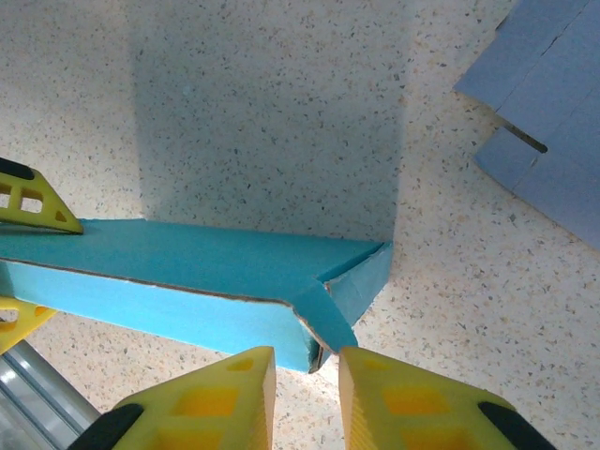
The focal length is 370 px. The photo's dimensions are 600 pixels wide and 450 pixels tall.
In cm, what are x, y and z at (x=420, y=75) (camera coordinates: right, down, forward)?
(7.5, -9.6, 22.9)

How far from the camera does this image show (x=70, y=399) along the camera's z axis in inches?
12.94

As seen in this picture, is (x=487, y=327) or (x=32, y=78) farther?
(x=32, y=78)

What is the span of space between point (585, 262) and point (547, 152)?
0.062 metres

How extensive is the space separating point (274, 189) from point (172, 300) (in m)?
0.153

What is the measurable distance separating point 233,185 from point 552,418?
243 millimetres

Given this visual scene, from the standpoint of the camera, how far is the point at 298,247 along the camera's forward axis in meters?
0.198

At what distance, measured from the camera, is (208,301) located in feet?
0.375

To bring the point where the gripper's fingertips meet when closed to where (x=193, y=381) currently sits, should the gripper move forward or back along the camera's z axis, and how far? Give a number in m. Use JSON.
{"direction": "back", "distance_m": 0.021}

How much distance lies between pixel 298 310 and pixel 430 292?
0.141m

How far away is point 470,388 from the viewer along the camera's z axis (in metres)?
0.068

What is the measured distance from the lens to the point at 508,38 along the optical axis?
20.6cm

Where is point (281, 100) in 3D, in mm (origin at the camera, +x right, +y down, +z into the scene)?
(-14, -92, 264)

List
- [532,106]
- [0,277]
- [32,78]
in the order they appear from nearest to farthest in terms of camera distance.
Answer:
[0,277] → [532,106] → [32,78]

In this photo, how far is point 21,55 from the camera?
377mm

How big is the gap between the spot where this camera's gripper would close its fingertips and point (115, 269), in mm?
86

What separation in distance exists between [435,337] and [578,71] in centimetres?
16.2

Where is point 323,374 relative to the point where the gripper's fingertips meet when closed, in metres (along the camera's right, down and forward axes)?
(0.014, 0.062, 0.151)

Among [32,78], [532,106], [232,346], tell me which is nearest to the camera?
[232,346]

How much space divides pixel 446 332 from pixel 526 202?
0.285ft

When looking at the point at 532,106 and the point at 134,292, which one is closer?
the point at 134,292

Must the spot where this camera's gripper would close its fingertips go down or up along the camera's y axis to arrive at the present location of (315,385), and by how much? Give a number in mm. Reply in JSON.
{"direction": "down", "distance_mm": 71}

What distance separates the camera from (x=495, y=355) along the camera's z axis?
0.679ft

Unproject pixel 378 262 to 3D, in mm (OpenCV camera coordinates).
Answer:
(41, 18, 198)

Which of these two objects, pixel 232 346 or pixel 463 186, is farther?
pixel 463 186

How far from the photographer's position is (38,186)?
176mm

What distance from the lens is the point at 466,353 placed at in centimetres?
21.3
